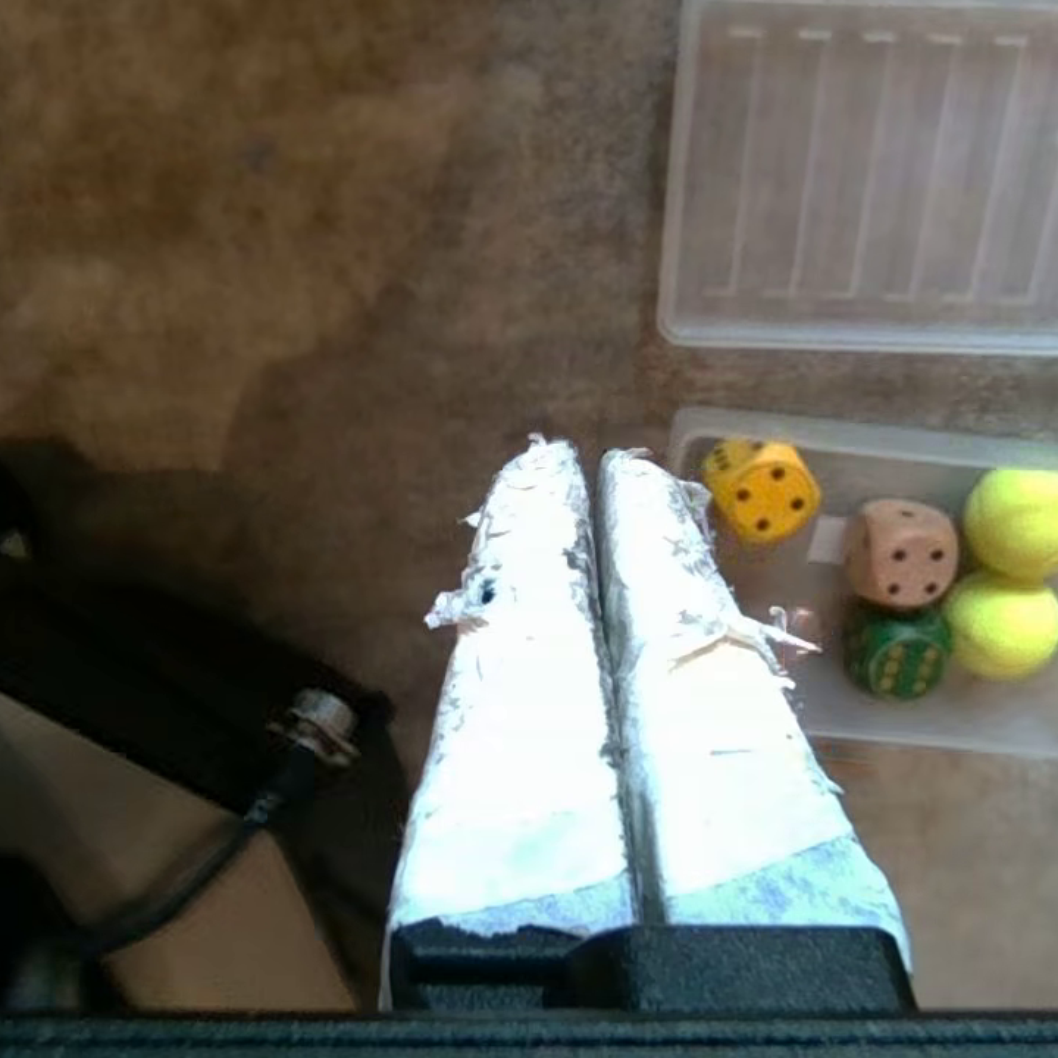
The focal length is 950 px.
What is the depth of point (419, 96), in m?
0.491
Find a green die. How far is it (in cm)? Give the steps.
Location: (897, 644)
Edge pixels: (896, 698), (898, 613)
Size in pixels = √((898 - 896)² + (698 - 613)²) = 85 px
Real size ≈ 5.3 cm
Depth = focal length · real size / size in pixels = 950 · 5.3 / 85 = 59.2 cm
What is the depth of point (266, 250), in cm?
52.5
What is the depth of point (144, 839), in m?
0.387
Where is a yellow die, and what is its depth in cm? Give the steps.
Location: (760, 482)
Edge pixels: (731, 440), (792, 534)
Size in pixels = √((792 - 731)² + (534 - 440)²) = 112 px
Real size ≈ 6.2 cm
Depth = focal length · real size / size in pixels = 950 · 6.2 / 112 = 52.6 cm
